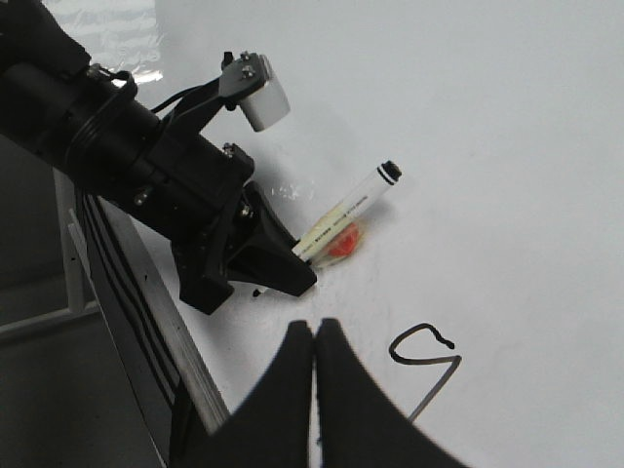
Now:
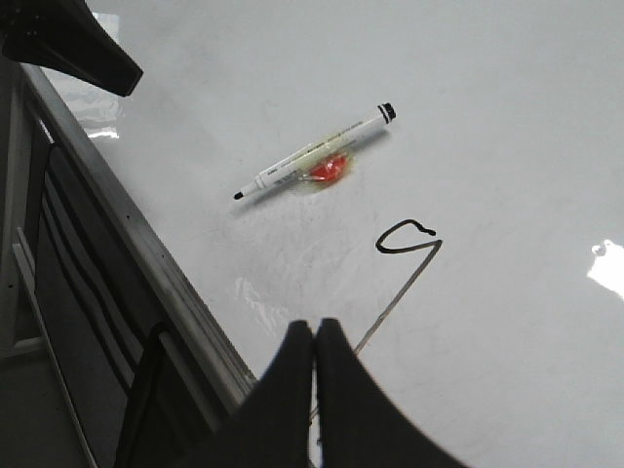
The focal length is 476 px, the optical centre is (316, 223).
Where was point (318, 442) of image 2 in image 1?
on the gripper
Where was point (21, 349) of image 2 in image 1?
[92, 309]
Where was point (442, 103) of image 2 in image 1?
[470, 171]
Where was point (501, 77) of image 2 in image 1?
[543, 141]
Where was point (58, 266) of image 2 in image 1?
[103, 268]
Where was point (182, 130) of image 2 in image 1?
hidden
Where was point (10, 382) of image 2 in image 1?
[85, 338]
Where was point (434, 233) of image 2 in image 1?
[453, 346]
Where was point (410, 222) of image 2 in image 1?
[428, 327]
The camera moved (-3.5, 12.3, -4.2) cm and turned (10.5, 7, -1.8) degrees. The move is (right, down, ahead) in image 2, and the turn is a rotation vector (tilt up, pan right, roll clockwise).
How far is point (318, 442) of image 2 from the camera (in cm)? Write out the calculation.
Match in image 1: it moves with the camera, so can't triangulate
Estimated depth ≈ 8.8 cm
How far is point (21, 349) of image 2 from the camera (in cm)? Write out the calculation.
Match in image 1: (92, 309)
Lens distortion: small
Without the rotation = (92, 309) rotated by (-10.5, -7, 1.8) degrees = (-3, 404)
Parallax in y = 404 − 349 = 55 px
Pixels from centre = 404 − 223 = 181 px
Depth = (focal length × move down − pixels from centre × move ahead) / parallax = (476 × 12.3 − 181 × (-4.2)) / 55 = (5854.8 − (-760.2)) / 55 = 6615 / 55 = 120.3 cm
